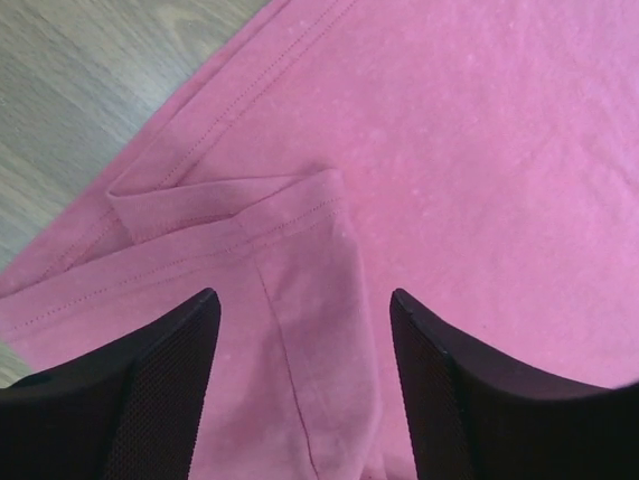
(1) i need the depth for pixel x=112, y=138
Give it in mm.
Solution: That's 193 mm.
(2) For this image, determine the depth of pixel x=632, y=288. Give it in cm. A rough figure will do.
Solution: Roughly 27 cm.
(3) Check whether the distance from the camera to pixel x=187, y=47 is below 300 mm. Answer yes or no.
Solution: Yes
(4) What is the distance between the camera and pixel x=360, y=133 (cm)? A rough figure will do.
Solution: Pixel x=360, y=133 sits about 22 cm away.
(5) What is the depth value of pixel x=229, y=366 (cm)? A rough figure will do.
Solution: Estimated at 22 cm.
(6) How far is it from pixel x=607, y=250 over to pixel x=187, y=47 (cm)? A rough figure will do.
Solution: Straight line: 26 cm.
